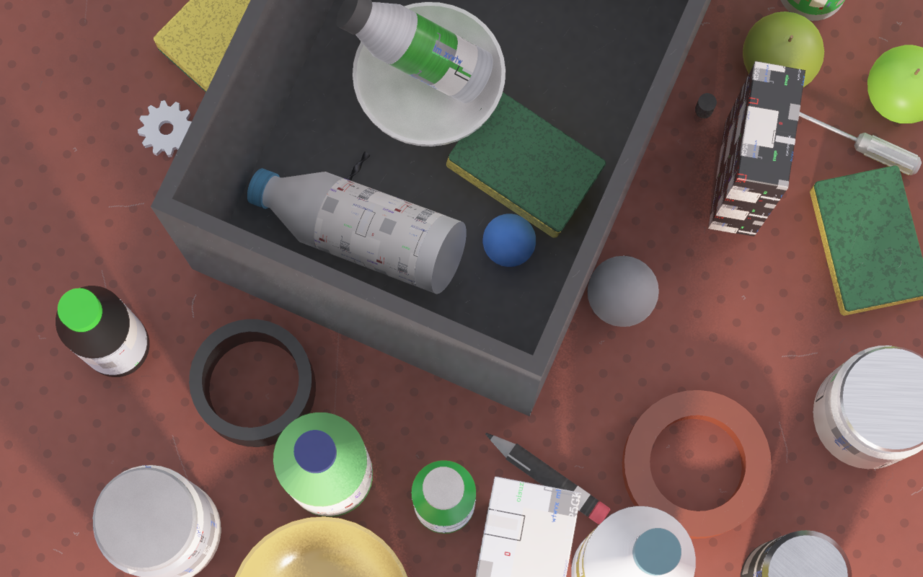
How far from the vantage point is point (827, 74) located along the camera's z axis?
1.616m

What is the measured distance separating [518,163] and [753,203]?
18.9 cm

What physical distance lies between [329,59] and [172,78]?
0.432ft

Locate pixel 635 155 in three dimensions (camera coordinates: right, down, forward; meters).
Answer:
(0.123, -0.094, 1.375)

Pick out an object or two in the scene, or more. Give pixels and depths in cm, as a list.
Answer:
- marker (549, 477): 153.6 cm
- bottle (418, 47): 149.1 cm

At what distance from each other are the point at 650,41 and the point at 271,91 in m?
0.322

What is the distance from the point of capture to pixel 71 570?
153.7 centimetres

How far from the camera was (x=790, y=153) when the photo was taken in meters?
1.431

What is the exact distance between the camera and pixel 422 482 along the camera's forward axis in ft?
4.701

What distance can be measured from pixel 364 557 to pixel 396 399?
0.130 meters

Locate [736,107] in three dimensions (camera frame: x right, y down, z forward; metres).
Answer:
(0.217, -0.143, 1.529)

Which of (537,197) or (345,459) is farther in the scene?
(537,197)

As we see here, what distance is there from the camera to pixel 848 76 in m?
1.616

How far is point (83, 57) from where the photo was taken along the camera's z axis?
161.7 centimetres

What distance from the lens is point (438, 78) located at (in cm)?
151.0

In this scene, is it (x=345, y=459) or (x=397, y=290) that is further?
(x=397, y=290)

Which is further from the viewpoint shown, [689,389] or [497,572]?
[689,389]

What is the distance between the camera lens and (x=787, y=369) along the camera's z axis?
5.148 feet
